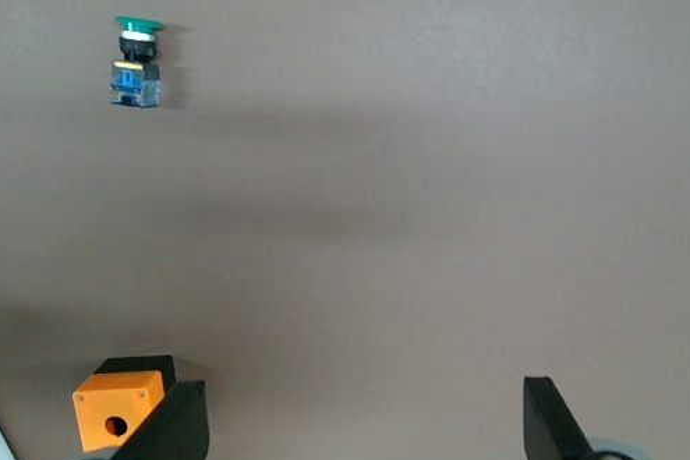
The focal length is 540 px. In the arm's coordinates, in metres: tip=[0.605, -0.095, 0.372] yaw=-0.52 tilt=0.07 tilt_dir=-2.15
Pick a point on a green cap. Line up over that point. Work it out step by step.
Green cap: pixel (141, 25)
Spot straight below the gripper: (387, 179)
Error right in the image ≈ -0.214 m
Error up in the image ≈ 0.147 m
Image right, in the arm's axes = (cos(yaw), sin(yaw)) = (cos(-0.52), sin(-0.52)) = (0.868, -0.497)
Image up, in the arm's axes = (-sin(yaw), cos(yaw)) = (0.497, 0.868)
Move = error right · image right + error up · image up = -0.214 · (0.868, -0.497) + 0.147 · (0.497, 0.868) = (-0.113, 0.234) m
Goal = tip + move = (0.605, -0.095) + (-0.113, 0.234) = (0.492, 0.139) m
Length of the move = √((-0.113)² + 0.234²) = 0.260 m
Already lined up (within 0.02 m)? 0.260 ≥ 0.02, so no
